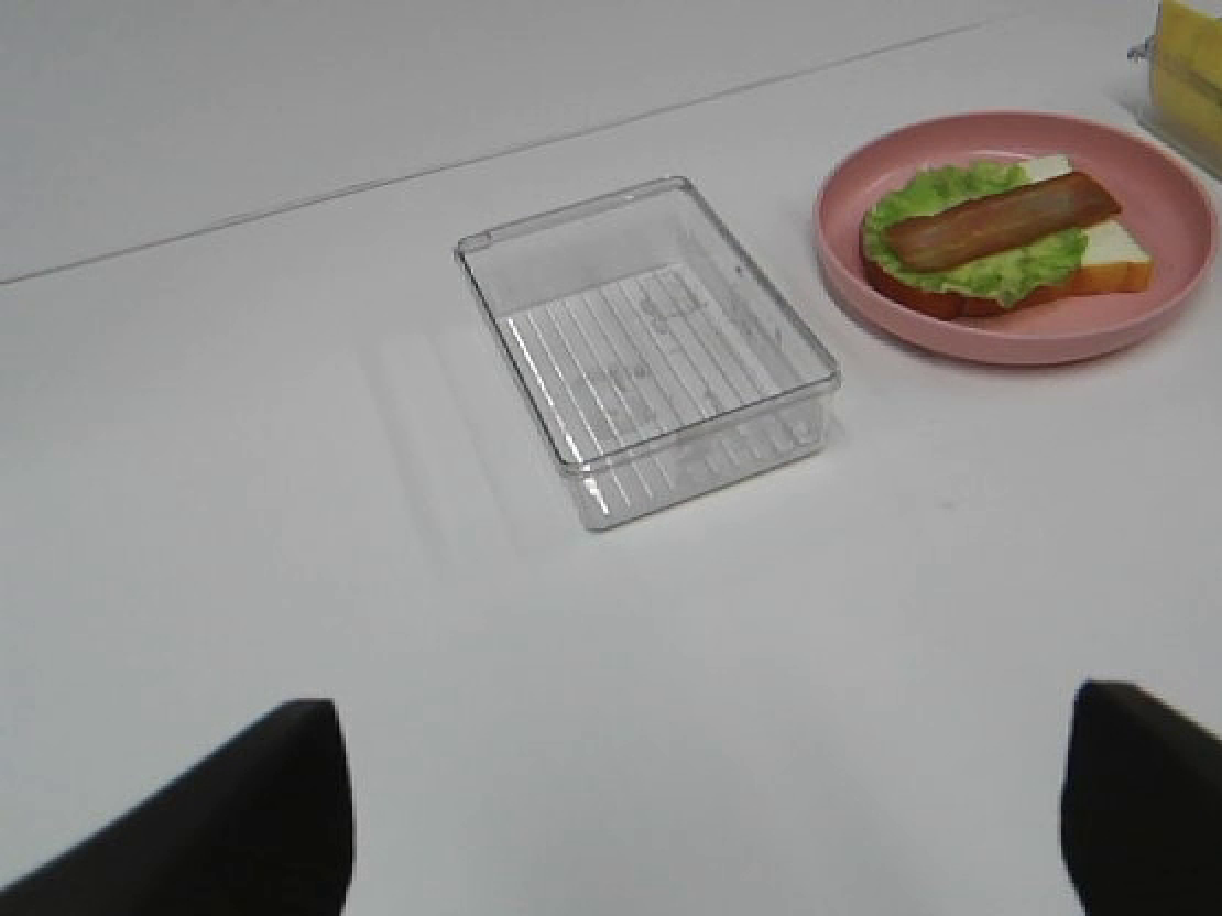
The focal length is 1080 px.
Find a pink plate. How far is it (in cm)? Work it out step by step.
Position in the image: (1168, 210)
Edge pixels: (817, 238), (1216, 238)
Apparent span = 1216 - 817 = 399 px
Actual span ~ 20.4 cm
Depth = focal length * actual span / apparent span = 1080 * 20.4 / 399 = 55.2 cm
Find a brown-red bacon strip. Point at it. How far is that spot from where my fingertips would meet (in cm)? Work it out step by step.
Where the fingertips would meet: at (699, 765), depth ~ 12.1 cm
Brown-red bacon strip: at (1000, 221), depth ~ 57.8 cm
Forward = object depth - fingertip depth = 57.8 - 12.1 = 45.7 cm
Right of the fingertips ~ 15.9 cm
Down from the fingertips ~ -16.9 cm
Distance = sqrt(forward**2 + right**2 + down**2) = sqrt(45.7**2 + 15.9**2 + (-16.9)**2) = 51.3 cm
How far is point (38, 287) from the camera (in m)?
0.651
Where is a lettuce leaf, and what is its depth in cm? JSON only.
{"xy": [1005, 276], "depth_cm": 55.6}
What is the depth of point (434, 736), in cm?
42.4
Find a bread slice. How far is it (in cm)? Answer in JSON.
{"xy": [1117, 265], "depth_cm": 56.3}
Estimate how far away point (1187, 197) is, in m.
0.590
